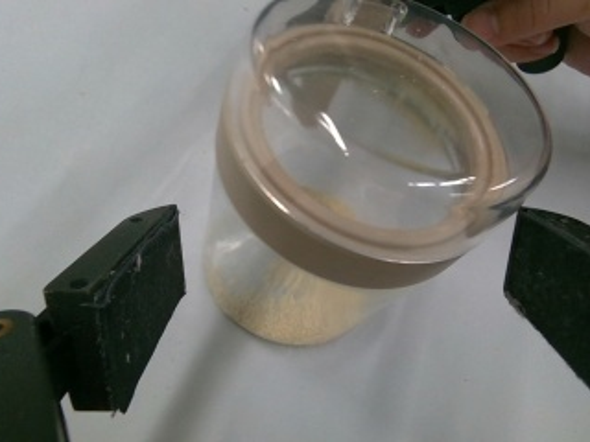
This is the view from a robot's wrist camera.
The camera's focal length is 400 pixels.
**Question:** How distant is the point at <139, 395> from the point at <176, 126>, in centimeters?
**Answer:** 12.5 cm

**Question:** camera to the point at <581, 201> distance pls
Give it in centimeters.
**Answer:** 25.4 cm

**Question:** For this photo, is the point at <393, 347> or the point at <139, 395> closer to the camera?
**Answer:** The point at <139, 395>

**Question:** How far does the camera sit from the point at <233, 295>, in centimeters?
**Answer:** 16.4 cm

**Question:** From where the camera stands, is the point at <170, 247> or the point at <176, 126> closer?
**Answer:** The point at <170, 247>

**Question:** Give me the depth of the point at <146, 312>. Give it in centimeters.
**Answer:** 8.1 cm

